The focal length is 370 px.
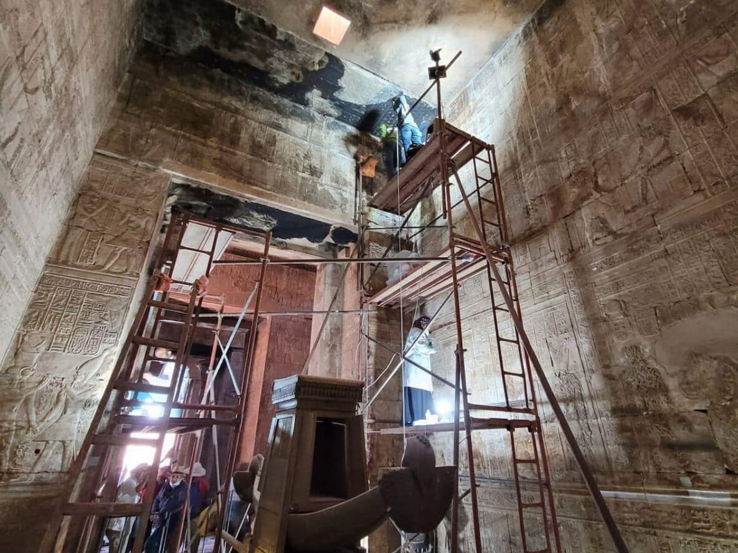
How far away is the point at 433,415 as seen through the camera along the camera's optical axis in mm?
5059

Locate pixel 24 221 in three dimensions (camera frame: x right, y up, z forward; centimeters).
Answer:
(-313, 50, 340)

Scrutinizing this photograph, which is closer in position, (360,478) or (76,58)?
(360,478)

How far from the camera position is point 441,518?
145 centimetres

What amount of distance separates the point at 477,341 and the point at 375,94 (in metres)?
4.90

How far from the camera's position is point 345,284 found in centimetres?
651

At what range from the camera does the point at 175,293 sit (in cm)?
646

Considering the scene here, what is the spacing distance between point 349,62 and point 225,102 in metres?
2.27

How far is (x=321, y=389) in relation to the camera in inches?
83.3

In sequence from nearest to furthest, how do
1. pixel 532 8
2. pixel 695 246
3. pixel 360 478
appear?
pixel 360 478 → pixel 695 246 → pixel 532 8

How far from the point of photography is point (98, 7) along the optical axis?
152 inches

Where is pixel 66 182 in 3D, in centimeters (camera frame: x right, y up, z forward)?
(-337, 105, 416)

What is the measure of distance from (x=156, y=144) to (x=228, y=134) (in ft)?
3.57

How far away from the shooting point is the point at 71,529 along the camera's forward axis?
443cm

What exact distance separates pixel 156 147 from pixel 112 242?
1.63 m

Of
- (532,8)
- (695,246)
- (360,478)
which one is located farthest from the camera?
(532,8)

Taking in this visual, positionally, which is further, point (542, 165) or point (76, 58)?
point (542, 165)

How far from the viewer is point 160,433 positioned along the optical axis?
2.92 meters

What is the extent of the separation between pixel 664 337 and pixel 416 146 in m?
4.16

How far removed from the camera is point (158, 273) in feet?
12.1

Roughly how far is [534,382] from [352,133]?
546 cm

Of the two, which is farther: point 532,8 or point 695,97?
point 532,8

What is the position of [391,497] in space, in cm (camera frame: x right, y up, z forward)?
(9, -87, 147)
